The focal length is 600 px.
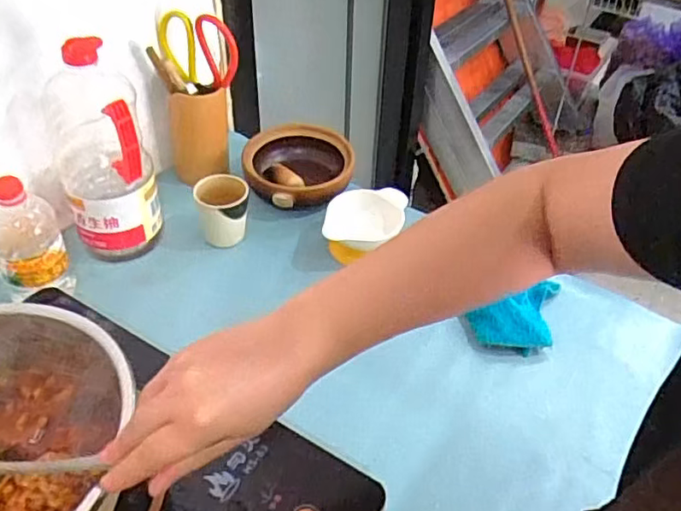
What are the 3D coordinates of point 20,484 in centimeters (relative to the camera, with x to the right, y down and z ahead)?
(-21.9, 15.7, 44.8)

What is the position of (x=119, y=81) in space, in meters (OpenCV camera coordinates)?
(-0.253, -0.202, 0.698)

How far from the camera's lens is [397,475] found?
61.3 centimetres

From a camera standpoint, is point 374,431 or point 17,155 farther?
point 17,155

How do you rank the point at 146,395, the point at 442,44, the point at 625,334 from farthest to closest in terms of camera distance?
the point at 442,44
the point at 625,334
the point at 146,395

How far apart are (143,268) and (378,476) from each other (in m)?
0.417

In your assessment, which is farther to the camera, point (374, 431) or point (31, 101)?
point (31, 101)

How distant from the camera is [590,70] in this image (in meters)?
2.279

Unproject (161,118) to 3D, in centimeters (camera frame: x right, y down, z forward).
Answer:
(-26.2, -20.4, 89.5)

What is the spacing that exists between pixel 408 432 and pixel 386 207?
0.315 meters

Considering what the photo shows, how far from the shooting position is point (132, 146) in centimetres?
72.3

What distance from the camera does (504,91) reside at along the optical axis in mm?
2001

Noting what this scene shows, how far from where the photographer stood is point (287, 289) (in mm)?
829

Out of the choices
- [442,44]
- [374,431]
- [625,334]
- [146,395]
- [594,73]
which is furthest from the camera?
[594,73]

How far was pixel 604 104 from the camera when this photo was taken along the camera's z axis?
85.71 inches

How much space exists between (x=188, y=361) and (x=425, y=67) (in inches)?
59.46

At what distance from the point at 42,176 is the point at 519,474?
2.194 feet

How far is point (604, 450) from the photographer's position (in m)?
0.637

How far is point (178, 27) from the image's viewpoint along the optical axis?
816mm

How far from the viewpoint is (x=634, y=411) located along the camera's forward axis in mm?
664

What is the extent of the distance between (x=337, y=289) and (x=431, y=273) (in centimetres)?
6.3

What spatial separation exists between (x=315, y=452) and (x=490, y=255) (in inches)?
10.13

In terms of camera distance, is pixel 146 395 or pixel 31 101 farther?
pixel 31 101
